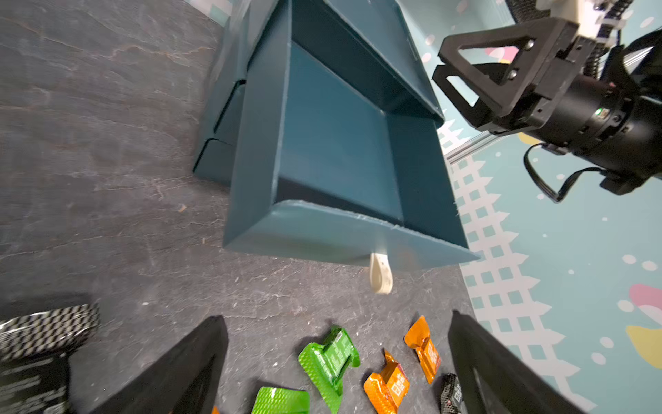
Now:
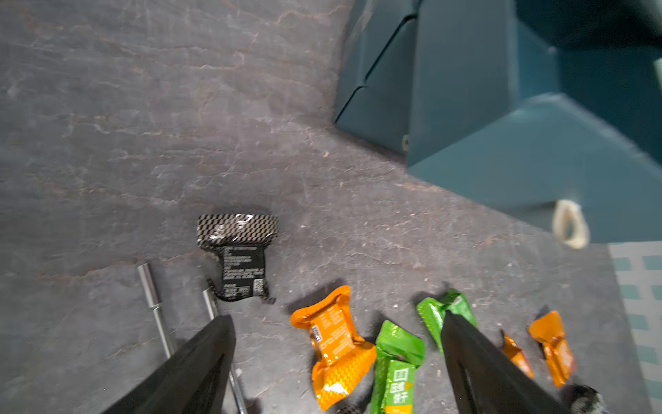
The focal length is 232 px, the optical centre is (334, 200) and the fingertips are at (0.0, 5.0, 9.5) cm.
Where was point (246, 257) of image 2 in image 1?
[29, 379]
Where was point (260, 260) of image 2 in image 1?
[60, 375]
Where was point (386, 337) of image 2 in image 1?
[263, 407]
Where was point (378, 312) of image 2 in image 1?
[254, 378]
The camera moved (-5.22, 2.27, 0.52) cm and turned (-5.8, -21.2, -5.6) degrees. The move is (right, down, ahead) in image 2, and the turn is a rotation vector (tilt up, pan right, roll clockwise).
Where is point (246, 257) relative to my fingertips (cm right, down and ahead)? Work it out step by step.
Same point in image 1: (29, 379)
Lens distortion: small
Without the rotation = (29, 379) rotated by (5.8, 21.2, 5.6) degrees = (191, 283)
Shift in x = 191 - 246 = -55 px
Pixels from centre = 191 - 334 = -143 px
Depth = (focal length × move right - pixels from centre × move ahead) / shift = (232 × (-5.22) - (-143) × 0.52) / (-55) = (-1211.04 - (-74.36)) / (-55) = -1136.68 / (-55) = 20.7 cm
Right of the camera ≈ -7.8 cm
Down from the camera ≈ 4.7 cm
Offset = (right, down, depth) - fingertips = (-7.8, 4.7, 20.7) - (0.0, 5.0, 9.5) = (-7.8, -0.3, 11.2) cm
Would closing now pinch that exact spot? no
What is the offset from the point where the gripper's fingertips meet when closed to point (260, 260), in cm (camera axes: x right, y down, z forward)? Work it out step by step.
Same point in image 1: (60, 375)
Lens distortion: small
Without the rotation = (60, 375) rotated by (5.8, 21.2, 5.6) degrees = (207, 286)
Shift in x = 207 - 260 = -53 px
Pixels from centre = 207 - 334 = -127 px
Depth = (focal length × move right - pixels from centre × move ahead) / shift = (232 × (-5.22) - (-127) × 0.52) / (-53) = (-1211.04 - (-66.04)) / (-53) = -1145 / (-53) = 21.6 cm
Right of the camera ≈ -6.9 cm
Down from the camera ≈ 5.2 cm
Offset = (right, down, depth) - fingertips = (-6.9, 5.2, 21.6) - (0.0, 5.0, 9.5) = (-6.9, 0.2, 12.1) cm
Would closing now pinch that exact spot? no
